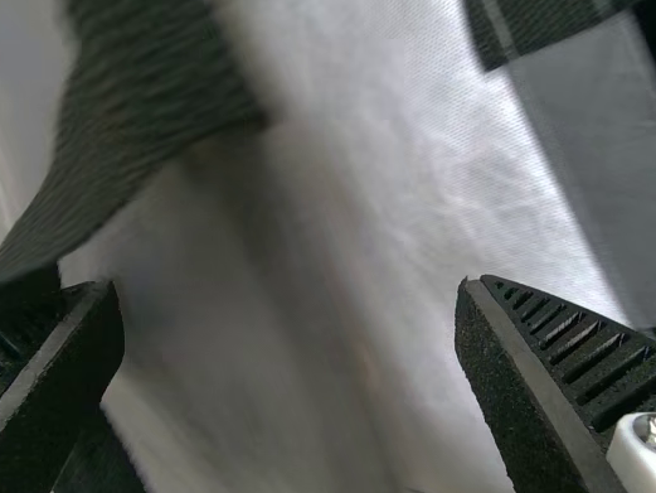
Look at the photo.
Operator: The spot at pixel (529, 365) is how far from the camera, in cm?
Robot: 8.2
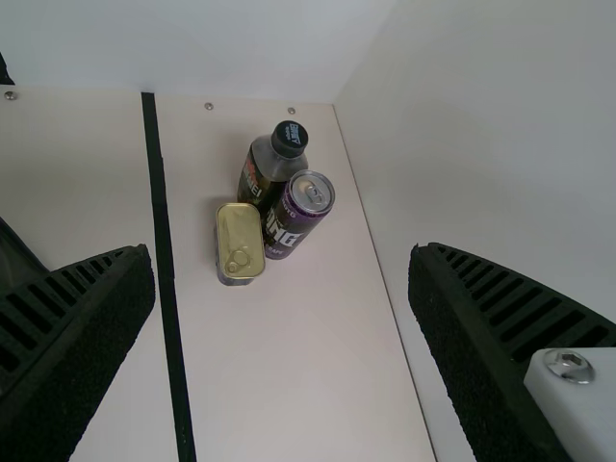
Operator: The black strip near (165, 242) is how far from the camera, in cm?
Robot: 48.7
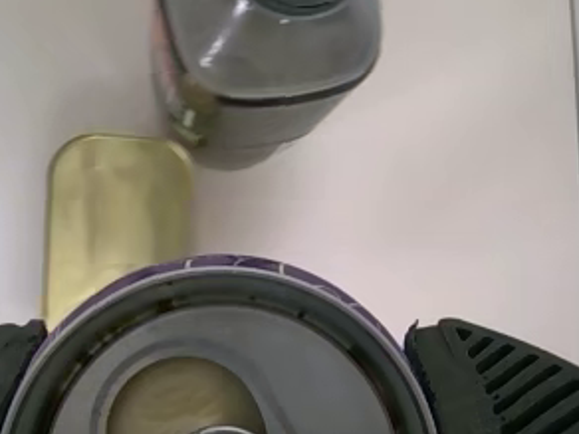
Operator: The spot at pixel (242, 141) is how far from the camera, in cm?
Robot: 27.7
